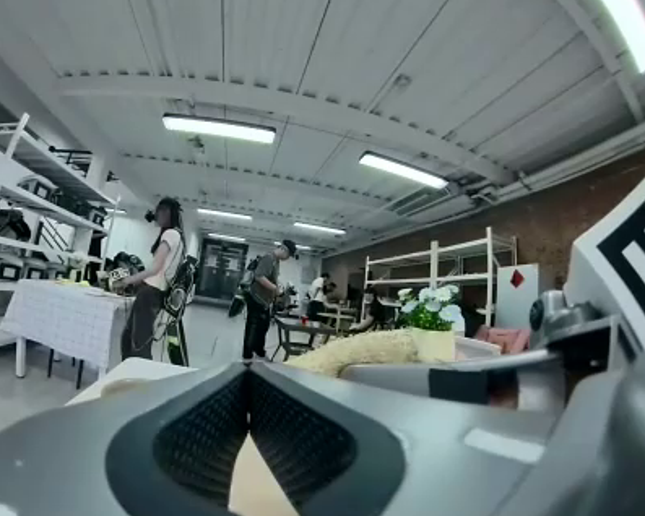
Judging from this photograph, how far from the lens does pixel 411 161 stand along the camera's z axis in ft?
10.96

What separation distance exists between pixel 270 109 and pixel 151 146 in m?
2.24

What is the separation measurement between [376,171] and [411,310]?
11.343 feet

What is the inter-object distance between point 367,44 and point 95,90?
2.61 meters

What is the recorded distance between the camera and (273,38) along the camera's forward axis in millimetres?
1513

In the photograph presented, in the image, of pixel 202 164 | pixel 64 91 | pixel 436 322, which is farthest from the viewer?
pixel 202 164

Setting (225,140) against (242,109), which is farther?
(225,140)

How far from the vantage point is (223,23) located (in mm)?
1310

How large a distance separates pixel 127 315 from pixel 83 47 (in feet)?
8.29

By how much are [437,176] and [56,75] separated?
179.73 inches

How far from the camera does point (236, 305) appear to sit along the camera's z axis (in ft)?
9.31

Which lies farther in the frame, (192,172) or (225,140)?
(192,172)

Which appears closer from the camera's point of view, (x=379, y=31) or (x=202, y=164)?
(x=379, y=31)

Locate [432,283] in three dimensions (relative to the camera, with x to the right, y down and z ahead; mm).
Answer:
(1703, 386, 3824)

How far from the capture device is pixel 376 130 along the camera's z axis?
247.0 centimetres

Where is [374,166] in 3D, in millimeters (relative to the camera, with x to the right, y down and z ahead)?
(629, -1044, 2804)

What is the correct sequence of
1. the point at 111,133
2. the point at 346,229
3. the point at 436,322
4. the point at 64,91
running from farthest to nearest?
the point at 346,229 > the point at 111,133 > the point at 64,91 > the point at 436,322

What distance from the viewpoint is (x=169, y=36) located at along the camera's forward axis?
1.30m

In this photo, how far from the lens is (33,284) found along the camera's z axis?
89.3 cm

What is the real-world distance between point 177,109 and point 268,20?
1.55 metres

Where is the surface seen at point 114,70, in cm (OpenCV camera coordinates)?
(-191.4, -190.8, 144.7)

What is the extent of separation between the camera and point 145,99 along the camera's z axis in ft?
6.40

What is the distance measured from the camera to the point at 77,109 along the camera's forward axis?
1.70 metres
